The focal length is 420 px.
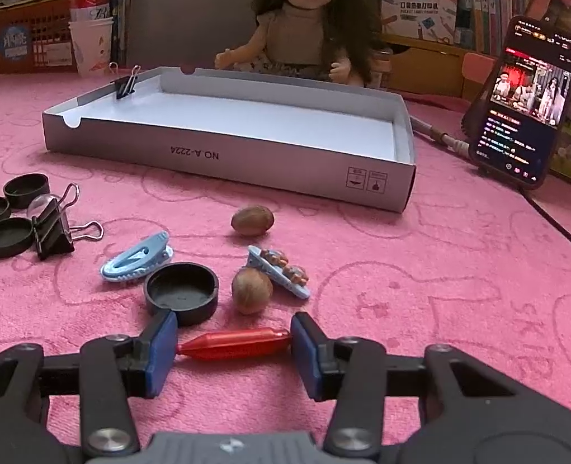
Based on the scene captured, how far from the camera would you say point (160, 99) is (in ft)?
1.520

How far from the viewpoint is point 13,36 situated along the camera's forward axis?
625mm

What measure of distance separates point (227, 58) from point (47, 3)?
0.390 meters

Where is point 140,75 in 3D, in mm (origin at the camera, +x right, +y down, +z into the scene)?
(-165, -183, 440)

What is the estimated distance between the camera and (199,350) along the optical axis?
15.2cm

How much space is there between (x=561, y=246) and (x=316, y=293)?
20.2 cm

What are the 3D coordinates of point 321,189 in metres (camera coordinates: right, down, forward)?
(0.024, -0.028, 0.279)

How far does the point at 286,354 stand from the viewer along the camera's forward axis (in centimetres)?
16.6

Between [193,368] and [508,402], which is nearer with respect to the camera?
[508,402]

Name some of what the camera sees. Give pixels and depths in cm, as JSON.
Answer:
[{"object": "grey shallow box", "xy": [232, 143], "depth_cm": 27.6}, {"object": "binder clip", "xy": [56, 230], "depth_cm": 19.8}, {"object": "single cap", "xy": [182, 292], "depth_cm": 18.7}, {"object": "doll", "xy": [305, 20], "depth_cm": 50.2}, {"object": "blue clip", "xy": [137, 255], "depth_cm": 19.5}]

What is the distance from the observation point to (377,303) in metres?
0.198

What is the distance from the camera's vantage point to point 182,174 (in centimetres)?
29.6

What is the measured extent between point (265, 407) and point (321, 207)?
15.6 cm

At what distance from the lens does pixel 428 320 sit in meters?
0.190

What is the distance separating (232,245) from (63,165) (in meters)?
0.172

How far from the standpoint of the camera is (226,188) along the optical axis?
285 mm

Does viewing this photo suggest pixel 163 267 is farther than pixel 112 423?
Yes

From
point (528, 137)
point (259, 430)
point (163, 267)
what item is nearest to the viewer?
point (259, 430)
